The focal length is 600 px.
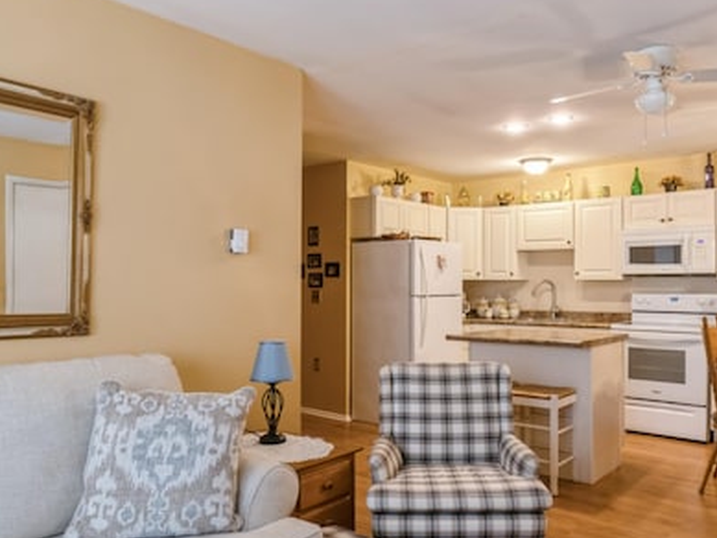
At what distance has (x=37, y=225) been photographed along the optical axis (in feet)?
8.02

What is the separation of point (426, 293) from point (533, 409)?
1786mm

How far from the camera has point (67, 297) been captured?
8.26ft

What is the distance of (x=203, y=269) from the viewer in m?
2.98

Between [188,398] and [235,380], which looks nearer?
[188,398]

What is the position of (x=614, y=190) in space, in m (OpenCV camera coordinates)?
(2.56, -0.78, 5.87)

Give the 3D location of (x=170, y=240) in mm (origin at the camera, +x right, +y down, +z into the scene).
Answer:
(-865, -131, 2851)

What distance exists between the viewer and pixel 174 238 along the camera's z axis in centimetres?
287

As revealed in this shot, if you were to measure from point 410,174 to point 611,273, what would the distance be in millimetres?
2324

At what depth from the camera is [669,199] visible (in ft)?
17.3

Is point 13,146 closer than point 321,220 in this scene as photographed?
Yes

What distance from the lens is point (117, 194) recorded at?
2.68m

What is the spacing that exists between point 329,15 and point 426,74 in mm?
883

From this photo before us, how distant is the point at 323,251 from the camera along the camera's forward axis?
6.01 m

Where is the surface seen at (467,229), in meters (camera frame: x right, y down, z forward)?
(1.20, -0.43, 6.56)

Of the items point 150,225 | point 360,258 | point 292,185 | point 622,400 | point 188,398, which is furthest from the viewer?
point 360,258

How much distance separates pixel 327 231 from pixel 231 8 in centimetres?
332

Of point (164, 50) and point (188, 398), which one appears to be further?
point (164, 50)

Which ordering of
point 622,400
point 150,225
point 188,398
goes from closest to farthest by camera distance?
1. point 188,398
2. point 150,225
3. point 622,400

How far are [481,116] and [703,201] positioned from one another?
2326mm

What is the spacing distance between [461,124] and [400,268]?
4.92ft

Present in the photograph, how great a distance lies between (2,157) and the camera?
2.38 m

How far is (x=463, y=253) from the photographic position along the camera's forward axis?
6.40m
